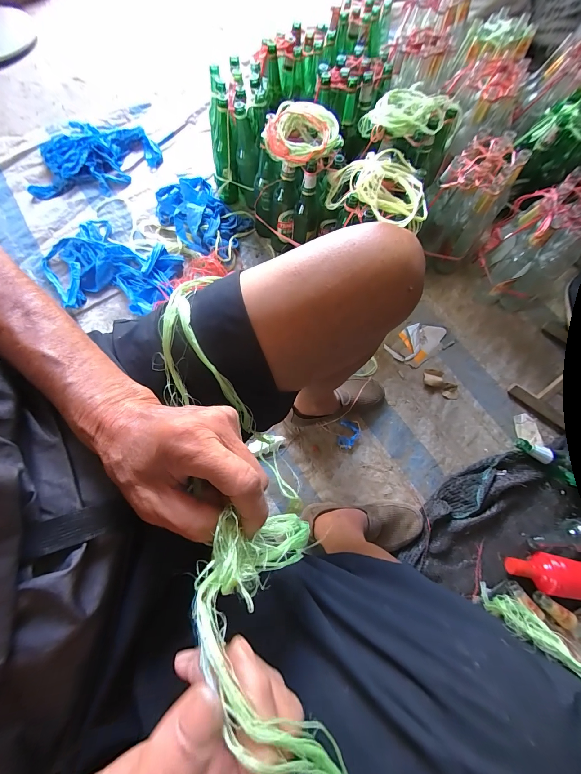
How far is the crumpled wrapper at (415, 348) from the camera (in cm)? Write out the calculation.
Edges: (396, 360), (436, 325)
Actual size ≈ 15.3 cm
Apparent size = √((436 - 396)² + (360 - 325)²) = 53 px
Focal length ≈ 290 px
Distance = focal length · actual size / apparent size = 290 · 15.3 / 53 = 83.7 cm
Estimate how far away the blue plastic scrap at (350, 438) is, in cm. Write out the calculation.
Edges: (348, 419), (348, 450)
Actual size ≈ 7.7 cm
Apparent size = 450 - 419 = 31 px
Distance = focal length · actual size / apparent size = 290 · 7.7 / 31 = 72.0 cm
